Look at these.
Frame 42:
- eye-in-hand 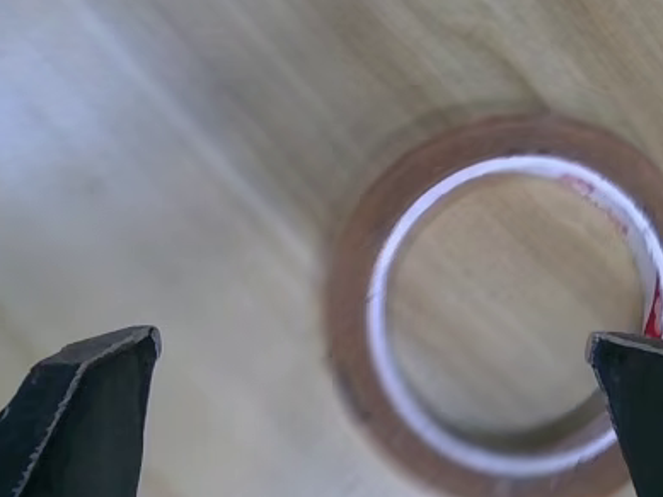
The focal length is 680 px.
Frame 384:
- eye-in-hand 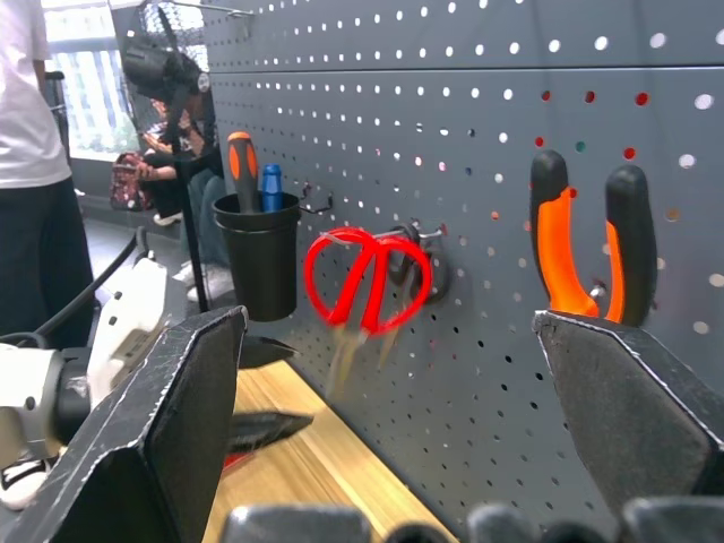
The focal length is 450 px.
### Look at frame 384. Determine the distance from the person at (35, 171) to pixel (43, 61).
Roughly 243 mm.

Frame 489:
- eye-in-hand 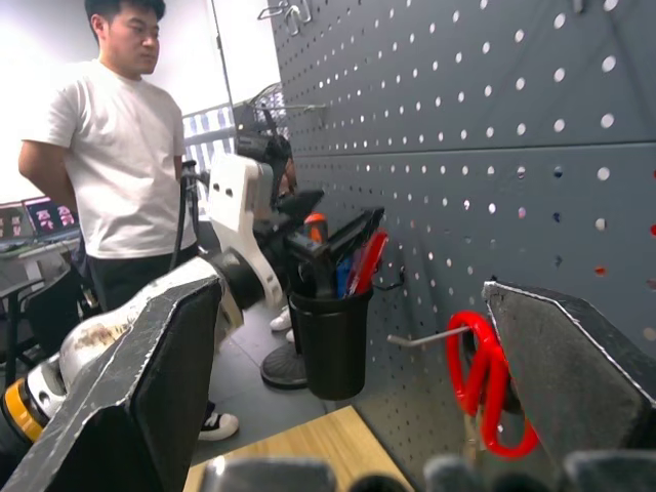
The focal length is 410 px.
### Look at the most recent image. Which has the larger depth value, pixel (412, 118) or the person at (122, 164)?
The person at (122, 164), it's more distant.

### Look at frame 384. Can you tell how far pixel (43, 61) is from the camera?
I'd say 963 mm.

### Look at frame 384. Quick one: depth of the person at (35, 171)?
956 mm, roughly.

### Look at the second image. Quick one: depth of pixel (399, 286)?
Looks like 362 mm.

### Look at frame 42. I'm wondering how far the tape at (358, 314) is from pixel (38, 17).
About 109 mm, straight-line.

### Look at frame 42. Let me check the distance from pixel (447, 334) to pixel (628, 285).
roughly 53 mm

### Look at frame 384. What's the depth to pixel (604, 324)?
Looks like 86 mm.

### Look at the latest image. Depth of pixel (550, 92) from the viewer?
204 mm, roughly.

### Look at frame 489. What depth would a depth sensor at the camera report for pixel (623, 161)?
179 mm.

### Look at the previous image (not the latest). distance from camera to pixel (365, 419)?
500 mm from the camera.

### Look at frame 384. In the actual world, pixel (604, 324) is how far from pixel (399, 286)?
Just about 277 mm.

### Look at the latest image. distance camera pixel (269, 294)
I'd estimate 298 mm.

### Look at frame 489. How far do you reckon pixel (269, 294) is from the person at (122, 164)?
Straight line: 875 mm.

